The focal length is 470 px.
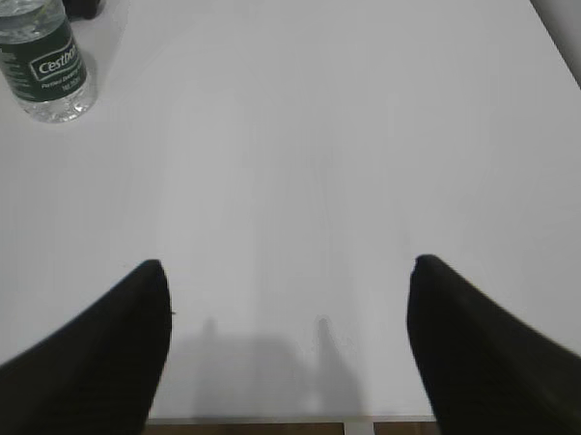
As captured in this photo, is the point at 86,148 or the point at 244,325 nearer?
the point at 244,325

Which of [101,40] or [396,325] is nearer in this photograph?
[396,325]

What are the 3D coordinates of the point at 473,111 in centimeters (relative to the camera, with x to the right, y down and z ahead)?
(15.4, -9.0, 39.6)

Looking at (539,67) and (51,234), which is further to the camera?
(539,67)

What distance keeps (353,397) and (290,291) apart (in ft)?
0.24

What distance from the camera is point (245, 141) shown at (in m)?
0.37

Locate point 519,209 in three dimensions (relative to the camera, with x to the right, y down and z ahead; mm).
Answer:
(167, -6, 345)

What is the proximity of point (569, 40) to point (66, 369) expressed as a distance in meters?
0.53

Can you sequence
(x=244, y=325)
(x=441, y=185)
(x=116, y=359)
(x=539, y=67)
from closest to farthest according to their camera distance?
(x=116, y=359) < (x=244, y=325) < (x=441, y=185) < (x=539, y=67)

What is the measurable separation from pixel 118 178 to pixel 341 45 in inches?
9.29

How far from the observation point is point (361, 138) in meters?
0.38

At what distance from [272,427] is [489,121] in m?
0.29

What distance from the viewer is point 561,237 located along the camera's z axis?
332 mm

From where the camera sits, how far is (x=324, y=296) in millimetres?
305

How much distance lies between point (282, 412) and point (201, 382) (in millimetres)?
49

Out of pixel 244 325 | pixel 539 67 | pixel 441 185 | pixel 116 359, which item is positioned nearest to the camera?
pixel 116 359

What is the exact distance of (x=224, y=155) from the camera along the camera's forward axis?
0.37 m

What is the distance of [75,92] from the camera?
36.4cm

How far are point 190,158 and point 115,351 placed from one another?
0.943ft

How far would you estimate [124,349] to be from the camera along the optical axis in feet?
0.30

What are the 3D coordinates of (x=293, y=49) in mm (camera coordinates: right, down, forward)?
(3, -156, 435)

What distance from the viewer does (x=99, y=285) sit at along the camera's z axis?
1.006ft

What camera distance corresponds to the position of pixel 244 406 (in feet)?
0.89
